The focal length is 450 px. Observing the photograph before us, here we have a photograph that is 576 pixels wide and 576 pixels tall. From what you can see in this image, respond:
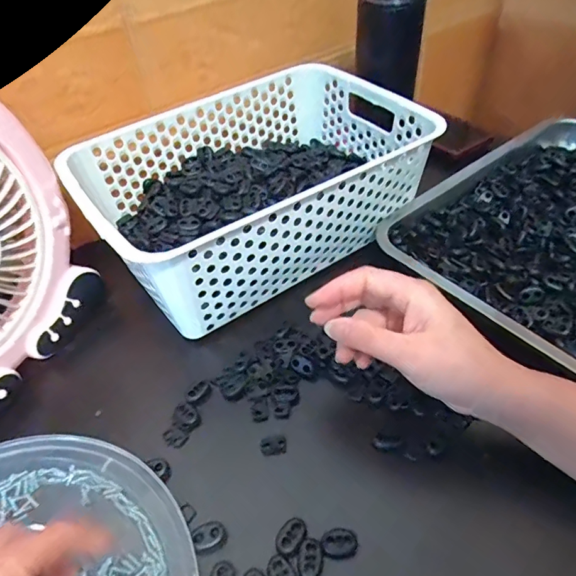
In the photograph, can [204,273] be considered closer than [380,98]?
Yes

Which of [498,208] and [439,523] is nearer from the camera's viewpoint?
[439,523]

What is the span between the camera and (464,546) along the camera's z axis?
1.106ft

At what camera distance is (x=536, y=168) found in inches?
20.28

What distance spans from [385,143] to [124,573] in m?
0.451

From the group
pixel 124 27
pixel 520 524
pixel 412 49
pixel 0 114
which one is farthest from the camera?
pixel 412 49

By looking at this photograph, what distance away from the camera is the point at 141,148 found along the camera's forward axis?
47.9 centimetres

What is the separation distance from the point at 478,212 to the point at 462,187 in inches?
1.65

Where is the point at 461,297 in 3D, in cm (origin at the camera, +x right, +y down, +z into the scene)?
(14.1, 0.7, 36.7)

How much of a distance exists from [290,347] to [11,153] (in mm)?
272

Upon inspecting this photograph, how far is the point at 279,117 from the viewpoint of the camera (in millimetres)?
558

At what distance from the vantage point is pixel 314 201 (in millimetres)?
364

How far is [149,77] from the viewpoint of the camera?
493 mm

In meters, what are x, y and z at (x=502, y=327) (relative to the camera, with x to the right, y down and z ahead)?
(0.164, 0.030, 0.344)

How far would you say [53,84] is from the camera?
0.459 metres

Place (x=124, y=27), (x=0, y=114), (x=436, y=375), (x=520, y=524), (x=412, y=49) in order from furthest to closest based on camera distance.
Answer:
(x=412, y=49), (x=124, y=27), (x=0, y=114), (x=520, y=524), (x=436, y=375)

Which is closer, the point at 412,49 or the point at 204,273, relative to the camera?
the point at 204,273

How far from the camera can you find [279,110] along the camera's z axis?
55.4 cm

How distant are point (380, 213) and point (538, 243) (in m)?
0.156

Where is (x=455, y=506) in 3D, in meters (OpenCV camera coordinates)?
(0.127, 0.166, 0.342)

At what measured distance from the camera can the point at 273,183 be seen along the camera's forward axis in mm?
460

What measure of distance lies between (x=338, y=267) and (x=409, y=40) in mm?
285

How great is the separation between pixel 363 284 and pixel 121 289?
0.916ft
